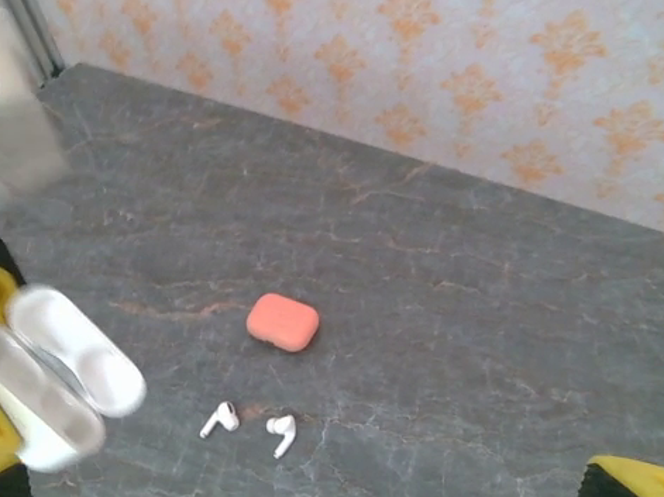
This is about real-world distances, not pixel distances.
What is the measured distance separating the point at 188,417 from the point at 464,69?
1.314ft

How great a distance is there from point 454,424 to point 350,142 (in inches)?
13.96

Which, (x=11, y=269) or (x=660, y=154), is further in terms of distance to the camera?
(x=660, y=154)

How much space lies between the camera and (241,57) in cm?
65.7

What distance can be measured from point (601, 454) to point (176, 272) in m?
0.396

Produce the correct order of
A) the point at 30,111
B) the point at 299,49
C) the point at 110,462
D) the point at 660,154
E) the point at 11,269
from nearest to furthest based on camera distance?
the point at 30,111, the point at 11,269, the point at 110,462, the point at 660,154, the point at 299,49

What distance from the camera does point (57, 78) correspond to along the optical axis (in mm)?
789

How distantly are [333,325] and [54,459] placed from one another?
314mm

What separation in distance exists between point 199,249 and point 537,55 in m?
0.360

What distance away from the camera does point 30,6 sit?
769 mm

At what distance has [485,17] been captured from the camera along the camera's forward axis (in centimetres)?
49.0

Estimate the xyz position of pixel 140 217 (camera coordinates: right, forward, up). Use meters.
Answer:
(-0.208, 0.590, 0.034)

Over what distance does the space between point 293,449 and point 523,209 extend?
0.335 meters

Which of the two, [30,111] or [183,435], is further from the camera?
[183,435]

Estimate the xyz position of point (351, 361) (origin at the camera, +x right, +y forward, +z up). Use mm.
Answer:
(16, 465, -96)

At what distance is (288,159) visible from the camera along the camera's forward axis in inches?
25.22

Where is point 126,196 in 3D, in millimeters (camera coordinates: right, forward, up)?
(-233, 613, 59)

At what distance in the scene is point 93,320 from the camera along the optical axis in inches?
19.75

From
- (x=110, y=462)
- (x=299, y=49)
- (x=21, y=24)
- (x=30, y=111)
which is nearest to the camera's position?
(x=30, y=111)

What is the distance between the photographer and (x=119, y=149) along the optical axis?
66.9 centimetres

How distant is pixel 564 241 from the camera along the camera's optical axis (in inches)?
21.36

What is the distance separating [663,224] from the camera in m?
0.542

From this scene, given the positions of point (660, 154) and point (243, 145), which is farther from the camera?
point (243, 145)
